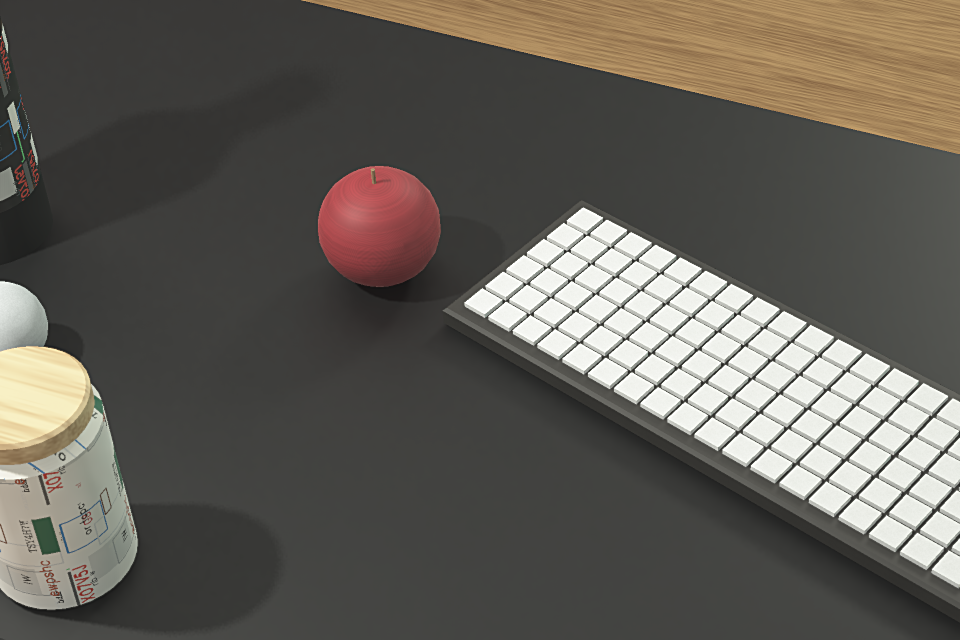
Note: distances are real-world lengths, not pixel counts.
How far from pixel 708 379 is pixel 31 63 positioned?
57.2cm

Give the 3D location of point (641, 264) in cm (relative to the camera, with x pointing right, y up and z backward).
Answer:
(9.7, 3.3, -121.1)

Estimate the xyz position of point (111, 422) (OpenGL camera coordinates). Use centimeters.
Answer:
(-21.3, -5.9, -116.1)

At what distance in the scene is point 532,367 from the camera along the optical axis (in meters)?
1.165

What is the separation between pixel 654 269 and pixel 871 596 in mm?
262

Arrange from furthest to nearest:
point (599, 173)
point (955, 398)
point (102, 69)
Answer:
1. point (102, 69)
2. point (599, 173)
3. point (955, 398)

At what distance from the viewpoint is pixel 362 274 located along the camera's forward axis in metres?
1.201

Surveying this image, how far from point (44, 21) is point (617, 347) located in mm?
548

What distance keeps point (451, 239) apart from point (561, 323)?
0.117m

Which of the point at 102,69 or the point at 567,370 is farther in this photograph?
the point at 102,69

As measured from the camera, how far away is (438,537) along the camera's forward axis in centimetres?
108.5

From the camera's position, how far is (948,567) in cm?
103.0

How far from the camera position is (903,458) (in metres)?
1.088

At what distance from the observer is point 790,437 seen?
1102 millimetres

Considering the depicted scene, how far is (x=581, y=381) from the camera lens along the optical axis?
1146 millimetres

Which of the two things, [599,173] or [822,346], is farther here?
[599,173]

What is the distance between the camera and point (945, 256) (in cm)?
122.6

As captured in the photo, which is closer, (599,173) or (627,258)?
(627,258)

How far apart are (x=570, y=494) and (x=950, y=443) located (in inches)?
8.24

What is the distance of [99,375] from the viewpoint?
1190 mm

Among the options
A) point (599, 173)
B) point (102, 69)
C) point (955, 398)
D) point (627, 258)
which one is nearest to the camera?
point (955, 398)

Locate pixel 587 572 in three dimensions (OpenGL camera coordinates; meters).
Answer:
(0.057, -0.134, -1.062)

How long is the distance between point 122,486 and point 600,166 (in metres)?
0.413
